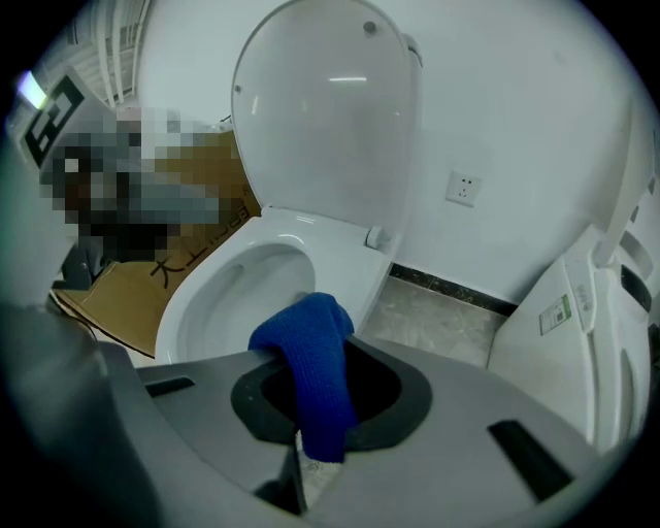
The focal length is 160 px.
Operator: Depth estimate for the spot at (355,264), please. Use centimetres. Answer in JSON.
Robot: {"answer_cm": 23.9}
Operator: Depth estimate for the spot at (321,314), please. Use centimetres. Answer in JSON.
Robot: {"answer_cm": 9.0}
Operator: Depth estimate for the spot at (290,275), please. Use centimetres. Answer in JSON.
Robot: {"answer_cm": 43.5}
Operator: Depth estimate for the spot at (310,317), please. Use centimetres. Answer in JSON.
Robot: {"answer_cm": 8.6}
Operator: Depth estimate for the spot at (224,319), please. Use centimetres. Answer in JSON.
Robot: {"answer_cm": 32.5}
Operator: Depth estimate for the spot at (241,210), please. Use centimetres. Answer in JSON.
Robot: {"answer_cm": 45.0}
